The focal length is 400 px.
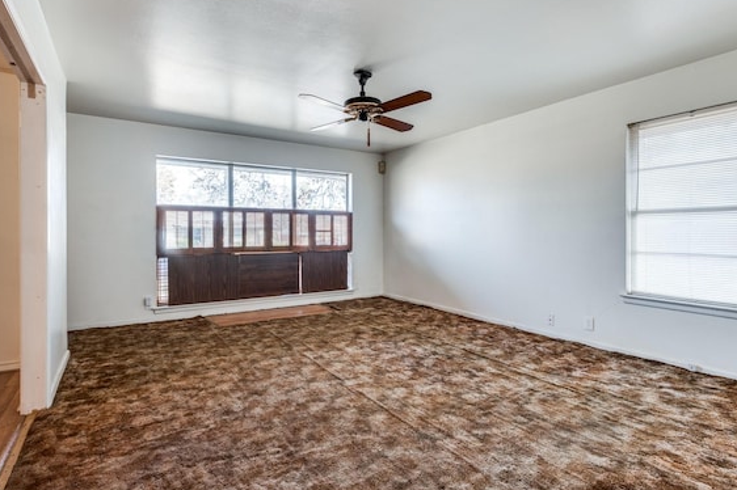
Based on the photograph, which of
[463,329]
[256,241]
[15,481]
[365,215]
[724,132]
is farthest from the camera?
[365,215]

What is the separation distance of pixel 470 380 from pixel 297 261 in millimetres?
3735

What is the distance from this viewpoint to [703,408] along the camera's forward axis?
2744 millimetres

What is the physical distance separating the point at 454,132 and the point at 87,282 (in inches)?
204

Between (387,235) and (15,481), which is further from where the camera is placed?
(387,235)

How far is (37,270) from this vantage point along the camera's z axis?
2562 millimetres

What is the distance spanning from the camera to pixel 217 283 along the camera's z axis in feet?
18.4

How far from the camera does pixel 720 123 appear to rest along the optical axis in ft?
11.0

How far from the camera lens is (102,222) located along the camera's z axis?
16.1 feet

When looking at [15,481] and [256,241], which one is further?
[256,241]

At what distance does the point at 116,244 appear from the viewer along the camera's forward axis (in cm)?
499

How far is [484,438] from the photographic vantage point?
2334mm

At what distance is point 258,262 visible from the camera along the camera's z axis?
5964 millimetres

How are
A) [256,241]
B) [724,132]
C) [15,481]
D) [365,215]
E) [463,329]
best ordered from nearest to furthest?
[15,481] → [724,132] → [463,329] → [256,241] → [365,215]

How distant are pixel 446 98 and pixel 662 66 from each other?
6.12 ft

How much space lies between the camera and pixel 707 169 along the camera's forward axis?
3.44 m

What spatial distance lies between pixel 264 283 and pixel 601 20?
5028mm

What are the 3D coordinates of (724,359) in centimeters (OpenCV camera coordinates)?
(288, 93, 331)

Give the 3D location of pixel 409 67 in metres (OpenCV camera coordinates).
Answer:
(0.35, -1.52, 3.39)

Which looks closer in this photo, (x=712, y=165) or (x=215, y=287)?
(x=712, y=165)

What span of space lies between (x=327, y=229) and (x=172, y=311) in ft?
8.55

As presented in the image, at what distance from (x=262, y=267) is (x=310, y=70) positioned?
132 inches

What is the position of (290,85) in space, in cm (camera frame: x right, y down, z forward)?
(-76, -153, 380)
